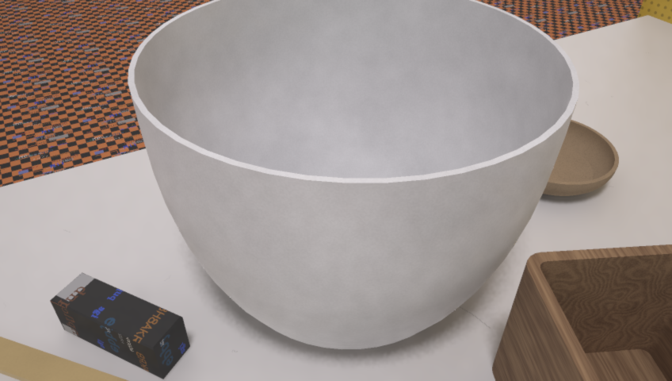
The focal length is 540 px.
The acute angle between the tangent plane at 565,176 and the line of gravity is 90 deg.
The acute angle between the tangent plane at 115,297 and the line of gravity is 90 deg.
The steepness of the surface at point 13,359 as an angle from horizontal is 0 deg.
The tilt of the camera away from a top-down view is 51 deg.
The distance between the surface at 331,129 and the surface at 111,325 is 187 mm.
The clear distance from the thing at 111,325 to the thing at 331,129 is 22 mm.
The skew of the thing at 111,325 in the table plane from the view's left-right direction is 26 deg.
